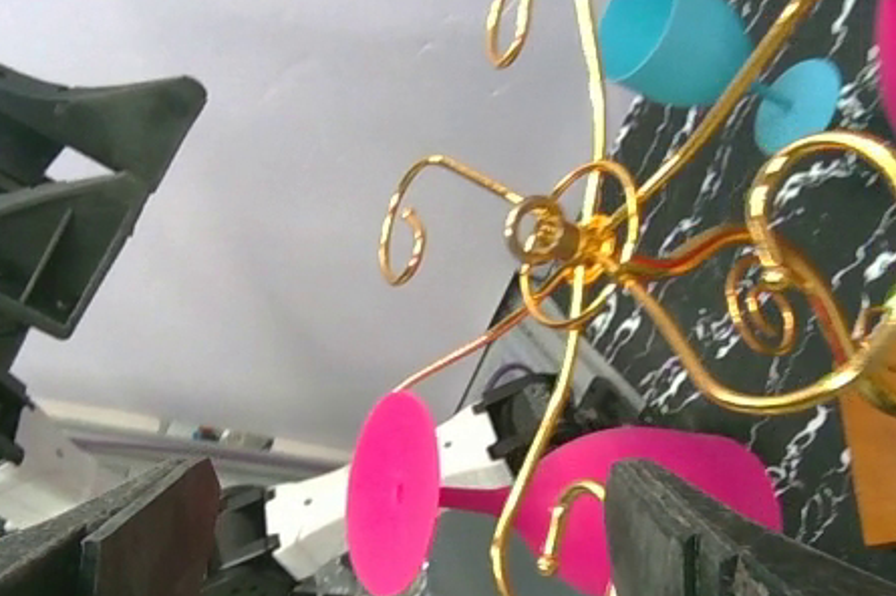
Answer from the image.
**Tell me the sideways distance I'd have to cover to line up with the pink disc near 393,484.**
1.0 centimeters to the left

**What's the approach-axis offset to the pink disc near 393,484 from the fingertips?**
Around 7.6 centimeters

